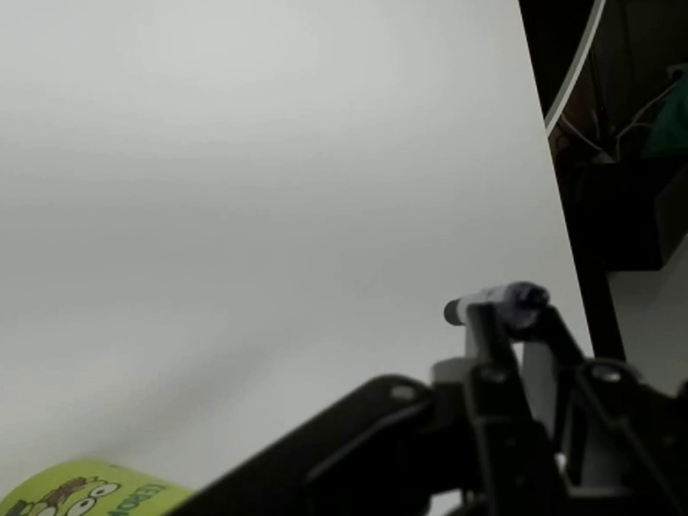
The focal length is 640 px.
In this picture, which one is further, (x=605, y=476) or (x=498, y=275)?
(x=498, y=275)

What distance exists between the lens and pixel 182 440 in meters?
0.344

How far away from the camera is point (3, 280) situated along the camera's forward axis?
286mm

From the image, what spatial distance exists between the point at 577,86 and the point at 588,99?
0.093 meters

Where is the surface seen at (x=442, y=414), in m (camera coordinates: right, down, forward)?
(0.019, 0.030, 0.122)

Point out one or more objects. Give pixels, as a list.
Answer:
- pen (483,299)

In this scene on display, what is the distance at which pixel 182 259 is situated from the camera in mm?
348

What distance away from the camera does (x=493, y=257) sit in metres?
0.581

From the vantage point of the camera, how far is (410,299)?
490mm

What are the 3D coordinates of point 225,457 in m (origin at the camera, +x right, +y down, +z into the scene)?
(-0.066, 0.112, 0.364)

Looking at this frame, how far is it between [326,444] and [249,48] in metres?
0.324

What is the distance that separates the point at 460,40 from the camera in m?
0.548

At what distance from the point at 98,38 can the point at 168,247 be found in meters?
0.104

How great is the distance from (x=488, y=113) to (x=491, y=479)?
52.9 centimetres

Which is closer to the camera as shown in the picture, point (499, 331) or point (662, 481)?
point (662, 481)

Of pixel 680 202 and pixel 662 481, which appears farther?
pixel 680 202

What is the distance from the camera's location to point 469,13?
561 mm

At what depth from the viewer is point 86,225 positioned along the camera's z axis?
312 mm
